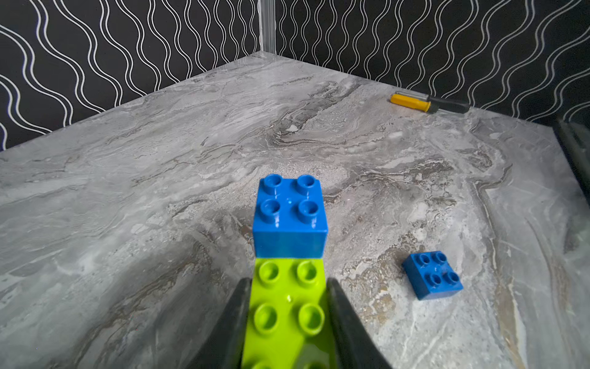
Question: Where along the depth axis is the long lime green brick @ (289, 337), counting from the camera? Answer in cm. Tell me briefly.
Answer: The long lime green brick @ (289, 337) has a depth from the camera of 6.9cm.

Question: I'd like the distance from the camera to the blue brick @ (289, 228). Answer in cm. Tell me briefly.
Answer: The blue brick @ (289, 228) is at a depth of 8.5cm.

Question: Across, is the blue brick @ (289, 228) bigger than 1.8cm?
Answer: yes

